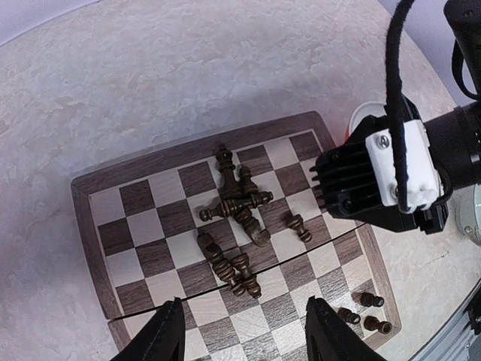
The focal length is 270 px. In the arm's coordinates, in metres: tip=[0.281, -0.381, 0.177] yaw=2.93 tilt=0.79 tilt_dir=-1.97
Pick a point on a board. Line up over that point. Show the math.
Board: at (90, 248)
Spot straight below the gripper: (216, 285)
Error right in the image ~ -0.120 m
Error up in the image ~ 0.029 m
Image right, in the arm's axes = (cos(yaw), sin(yaw)) = (cos(2.93), sin(2.93)) = (-0.978, 0.210)
Image up, in the arm's axes = (-sin(yaw), cos(yaw)) = (-0.210, -0.978)
Move = error right * image right + error up * image up = -0.120 * (-0.978, 0.210) + 0.029 * (-0.210, -0.978) = (0.111, -0.054) m
Target = tip + move = (0.281, -0.381) + (0.111, -0.054) = (0.392, -0.435) m
Length of the move = sqrt(0.111**2 + (-0.054)**2) = 0.123 m
Lined up before moving (within 0.02 m)? 0.123 >= 0.02, so no
